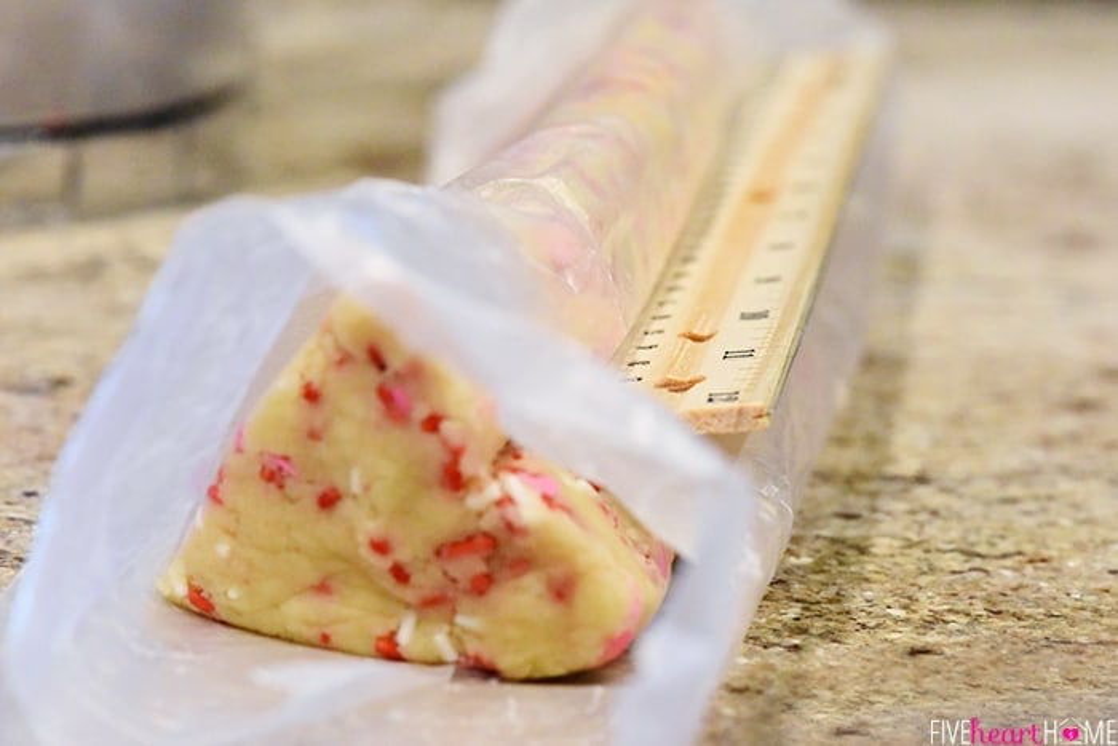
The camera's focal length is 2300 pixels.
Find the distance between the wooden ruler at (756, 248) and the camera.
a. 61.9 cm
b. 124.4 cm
a
